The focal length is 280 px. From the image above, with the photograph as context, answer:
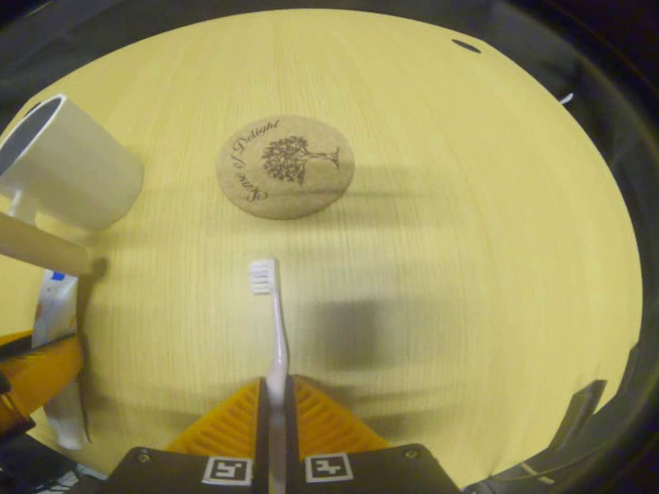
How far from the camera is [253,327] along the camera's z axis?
14.3cm

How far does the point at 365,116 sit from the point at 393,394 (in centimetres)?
22.2

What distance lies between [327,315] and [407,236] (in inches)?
2.88

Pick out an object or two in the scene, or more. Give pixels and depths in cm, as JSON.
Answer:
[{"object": "coaster", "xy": [284, 165], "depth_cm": 17.1}, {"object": "toothbrush", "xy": [280, 361], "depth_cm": 13.5}]

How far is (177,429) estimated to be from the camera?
0.116 metres

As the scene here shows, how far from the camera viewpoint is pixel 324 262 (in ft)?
0.515

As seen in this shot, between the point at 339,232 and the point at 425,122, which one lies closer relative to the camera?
the point at 339,232

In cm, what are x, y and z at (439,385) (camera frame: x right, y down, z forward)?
(7.3, 9.3, 13.9)

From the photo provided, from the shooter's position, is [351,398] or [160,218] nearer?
[351,398]

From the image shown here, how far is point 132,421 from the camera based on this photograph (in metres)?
0.113

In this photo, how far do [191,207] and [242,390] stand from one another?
13.3cm

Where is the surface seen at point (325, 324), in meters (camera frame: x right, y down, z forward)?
(-0.001, 0.049, 0.146)

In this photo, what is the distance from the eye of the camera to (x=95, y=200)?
0.127 m

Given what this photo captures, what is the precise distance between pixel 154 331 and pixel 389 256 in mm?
155

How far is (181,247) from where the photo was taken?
0.154m

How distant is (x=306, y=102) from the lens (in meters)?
0.198

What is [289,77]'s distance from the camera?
0.209 metres

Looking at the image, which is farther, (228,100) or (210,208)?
(228,100)
